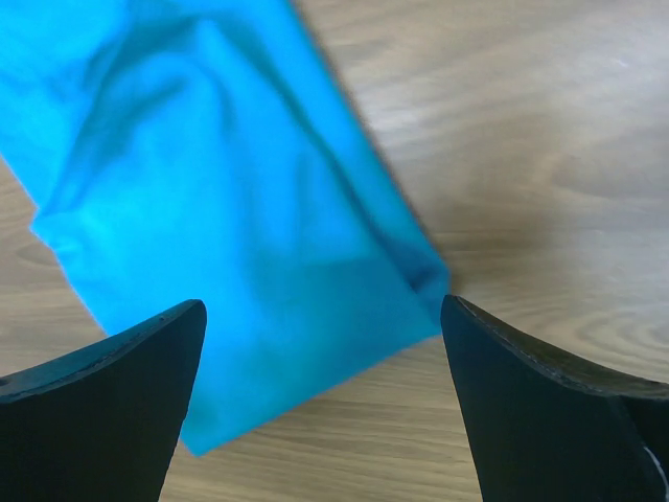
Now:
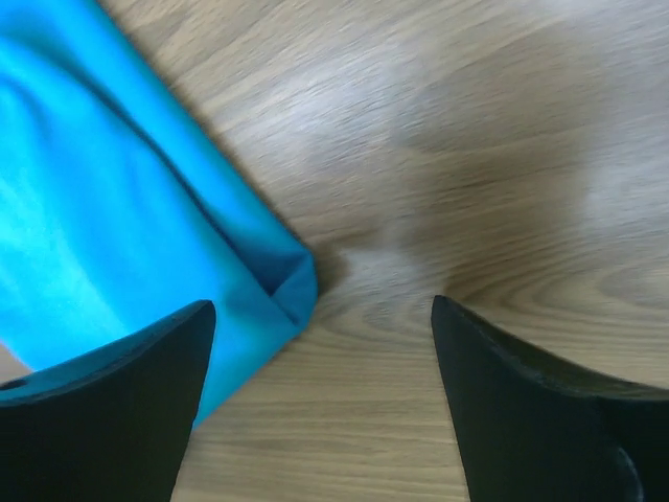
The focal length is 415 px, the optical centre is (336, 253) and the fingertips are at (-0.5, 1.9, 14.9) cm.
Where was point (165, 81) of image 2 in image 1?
[347, 95]
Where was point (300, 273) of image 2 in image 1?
[438, 281]
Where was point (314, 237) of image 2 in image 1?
[452, 253]
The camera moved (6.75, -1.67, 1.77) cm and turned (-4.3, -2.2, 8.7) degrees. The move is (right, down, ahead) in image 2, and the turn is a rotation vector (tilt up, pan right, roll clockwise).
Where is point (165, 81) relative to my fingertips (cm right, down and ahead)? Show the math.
In image 1: (347, 95)
Lens distortion: small
Corrected for the turn = (347, 95) rotated by (4.3, 2.2, -8.7) degrees = (336, 57)
Parallax in x = 336 - 165 = 171 px
Pixels from centre = 336 - 336 = 0 px
Depth = (focal length * move right - pixels from centre * move ahead) / parallax = (415 * 6.75 - 0 * 1.77) / 171 = (2801.25 - 0) / 171 = 2801.25 / 171 = 16.4 cm
Right of the camera = (x - centre x) * depth / focal length = (165 - 336) * 16.4 / 415 = -6.8 cm
Down from the camera = (y - centre y) * depth / focal length = (81 - 253) * 16.4 / 415 = -6.8 cm
From the fingertips = (right, down, depth) - fingertips = (-6.8, -6.8, 16.4) - (-0.5, 1.9, 14.9) = (-6.3, -8.7, 1.5) cm
Would closing now pinch that exact spot? no
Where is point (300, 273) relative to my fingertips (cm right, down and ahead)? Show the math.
In image 1: (438, 281)
Lens distortion: small
Corrected for the turn = (438, 281) rotated by (4.3, 2.2, -8.7) degrees = (456, 233)
Parallax in x = 456 - 300 = 156 px
Pixels from centre = 456 - 336 = 120 px
Depth = (focal length * move right - pixels from centre * move ahead) / parallax = (415 * 6.75 - 120 * 1.77) / 156 = (2801.25 - 212.4) / 156 = 2588.85 / 156 = 16.6 cm
Right of the camera = (x - centre x) * depth / focal length = (300 - 336) * 16.6 / 415 = -1.4 cm
Down from the camera = (y - centre y) * depth / focal length = (273 - 253) * 16.6 / 415 = 0.8 cm
From the fingertips = (right, down, depth) - fingertips = (-1.4, 0.8, 16.6) - (-0.5, 1.9, 14.9) = (-0.9, -1.1, 1.7) cm
Would closing now pinch that exact spot? no
